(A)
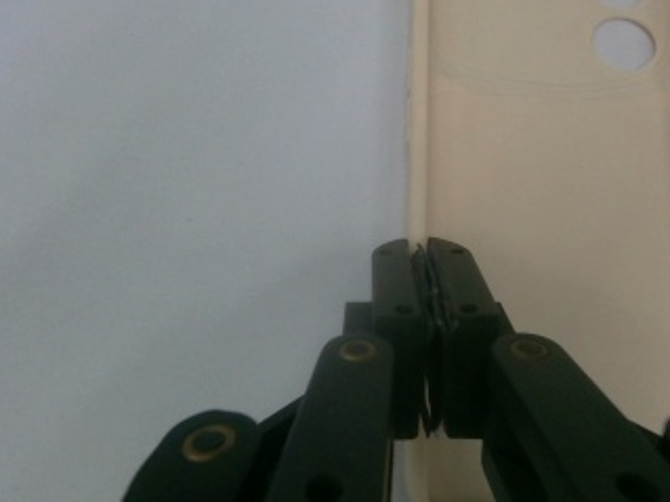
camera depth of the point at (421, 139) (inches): 4.0
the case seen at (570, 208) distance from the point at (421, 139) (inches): 1.4
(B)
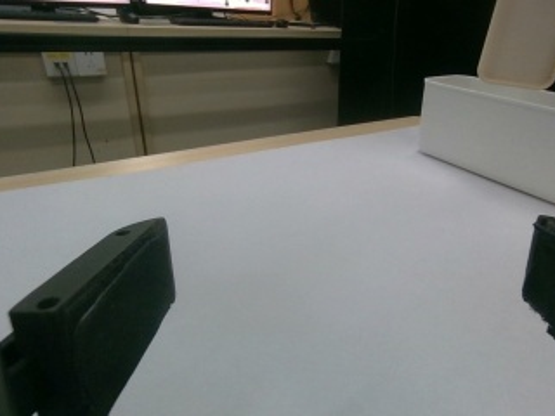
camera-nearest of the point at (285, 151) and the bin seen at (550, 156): bin seen at (550, 156)
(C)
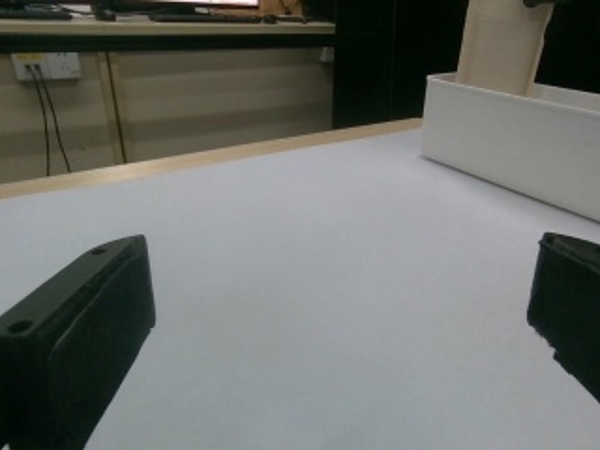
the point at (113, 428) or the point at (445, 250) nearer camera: point at (113, 428)
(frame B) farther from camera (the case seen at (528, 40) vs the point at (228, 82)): point at (228, 82)
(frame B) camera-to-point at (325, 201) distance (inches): 14.3
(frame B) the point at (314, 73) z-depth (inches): 70.2
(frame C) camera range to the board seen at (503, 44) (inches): 17.1
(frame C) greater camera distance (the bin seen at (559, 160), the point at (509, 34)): point at (509, 34)
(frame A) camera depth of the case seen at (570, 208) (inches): 3.8
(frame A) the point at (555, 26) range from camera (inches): 4.3
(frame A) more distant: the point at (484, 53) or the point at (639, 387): point at (484, 53)
